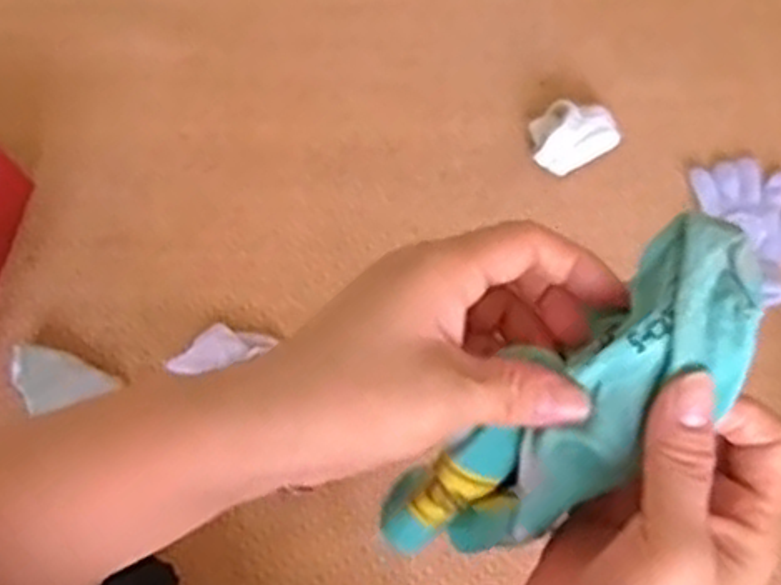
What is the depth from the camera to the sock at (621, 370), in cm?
35.6
